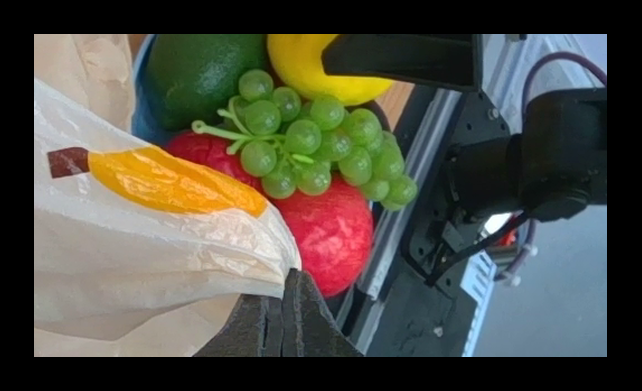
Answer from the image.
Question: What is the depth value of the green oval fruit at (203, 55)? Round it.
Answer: 39 cm

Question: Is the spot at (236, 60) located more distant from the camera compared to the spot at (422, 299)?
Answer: no

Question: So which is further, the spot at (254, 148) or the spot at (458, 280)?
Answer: the spot at (458, 280)

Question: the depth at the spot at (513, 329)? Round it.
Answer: 66 cm

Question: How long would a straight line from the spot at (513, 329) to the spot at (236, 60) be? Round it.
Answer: 40 cm

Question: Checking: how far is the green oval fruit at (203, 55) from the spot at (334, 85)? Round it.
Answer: 7 cm

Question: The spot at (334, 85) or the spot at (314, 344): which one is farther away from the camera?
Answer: the spot at (334, 85)

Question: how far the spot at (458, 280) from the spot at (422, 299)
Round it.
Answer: 5 cm

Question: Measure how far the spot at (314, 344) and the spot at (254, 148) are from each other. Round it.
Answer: 28 cm

